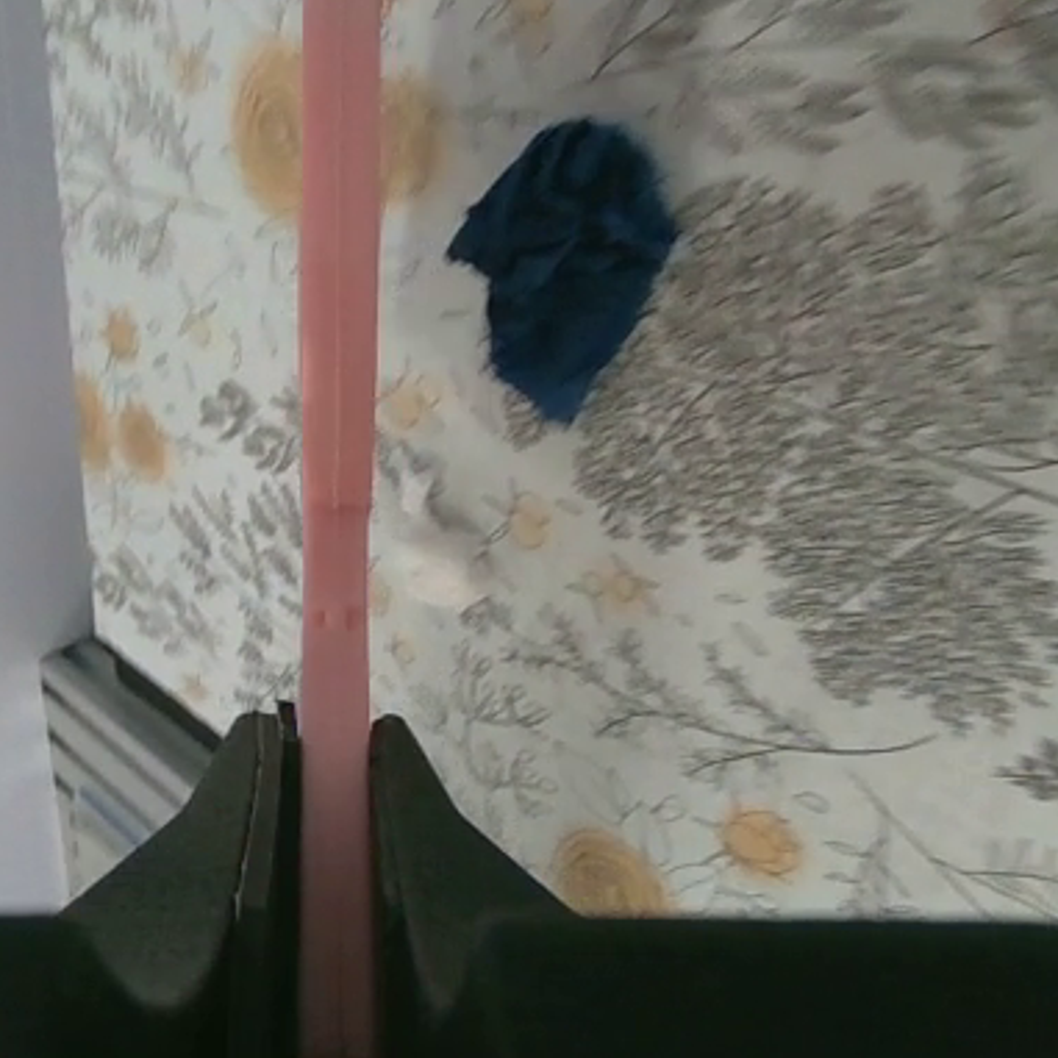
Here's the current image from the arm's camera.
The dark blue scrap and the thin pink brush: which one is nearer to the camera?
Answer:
the thin pink brush
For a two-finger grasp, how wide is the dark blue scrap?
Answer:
around 0.04 m
